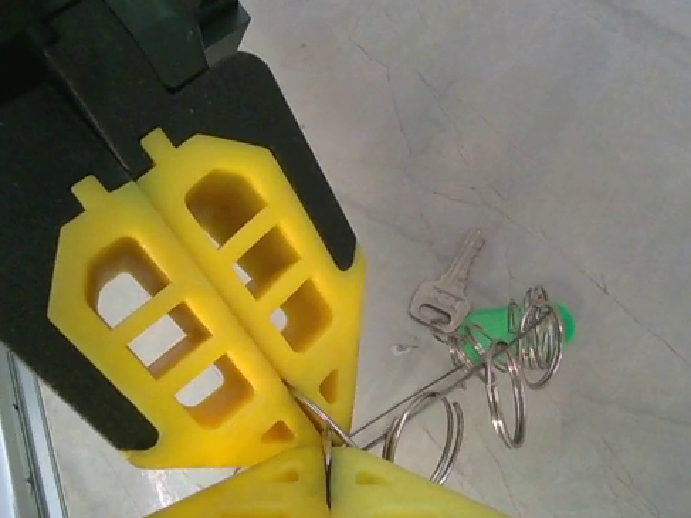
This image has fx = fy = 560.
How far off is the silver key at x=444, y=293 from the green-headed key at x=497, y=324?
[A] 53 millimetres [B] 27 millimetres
B
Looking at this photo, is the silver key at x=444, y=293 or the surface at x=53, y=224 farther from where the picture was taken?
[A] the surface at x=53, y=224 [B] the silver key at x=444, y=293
B
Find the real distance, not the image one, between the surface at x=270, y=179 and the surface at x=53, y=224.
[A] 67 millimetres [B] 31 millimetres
B
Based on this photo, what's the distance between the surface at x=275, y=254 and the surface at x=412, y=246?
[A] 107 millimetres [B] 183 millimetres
B
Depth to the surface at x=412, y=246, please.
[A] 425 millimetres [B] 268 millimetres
B
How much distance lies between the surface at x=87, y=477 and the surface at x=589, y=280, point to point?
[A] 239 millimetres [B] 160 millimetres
A
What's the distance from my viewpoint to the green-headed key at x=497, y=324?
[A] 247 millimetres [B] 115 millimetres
A
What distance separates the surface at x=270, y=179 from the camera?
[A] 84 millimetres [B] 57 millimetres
A
